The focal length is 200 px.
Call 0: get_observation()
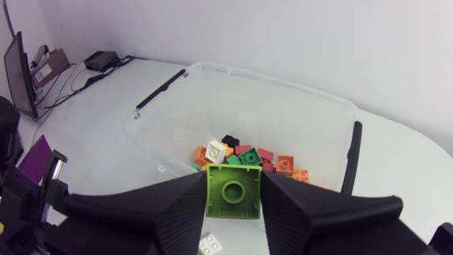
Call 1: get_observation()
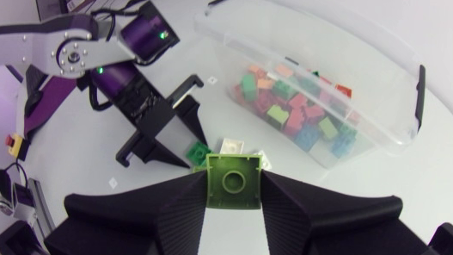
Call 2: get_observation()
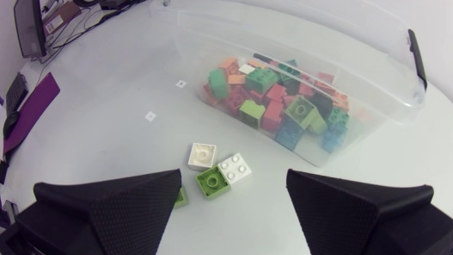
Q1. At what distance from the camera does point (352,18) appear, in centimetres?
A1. about 19.4cm

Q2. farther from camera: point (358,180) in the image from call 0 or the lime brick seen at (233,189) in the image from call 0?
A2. point (358,180) in the image from call 0

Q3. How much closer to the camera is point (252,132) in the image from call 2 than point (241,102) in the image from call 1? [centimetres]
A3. 6.0cm

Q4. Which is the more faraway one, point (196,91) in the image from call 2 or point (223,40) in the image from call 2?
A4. point (196,91) in the image from call 2

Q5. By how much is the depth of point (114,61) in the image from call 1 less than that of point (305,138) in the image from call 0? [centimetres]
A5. 11.8cm

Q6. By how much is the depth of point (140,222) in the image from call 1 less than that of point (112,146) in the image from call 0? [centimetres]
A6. 42.1cm

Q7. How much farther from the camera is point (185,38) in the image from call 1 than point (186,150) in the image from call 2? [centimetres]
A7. 19.5cm

